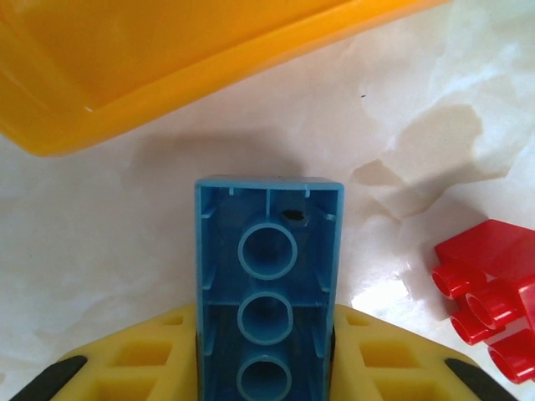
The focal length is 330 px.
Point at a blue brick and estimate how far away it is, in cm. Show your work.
Pixel: (287, 229)
Edges: (197, 288), (335, 288)
Apparent size = 335 - 197 = 138 px
Actual size ≈ 3.0 cm
Distance = focal length * actual size / apparent size = 330 * 3.0 / 138 = 7.2 cm
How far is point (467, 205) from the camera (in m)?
0.098
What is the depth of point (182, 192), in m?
0.094
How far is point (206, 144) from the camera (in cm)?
9.2
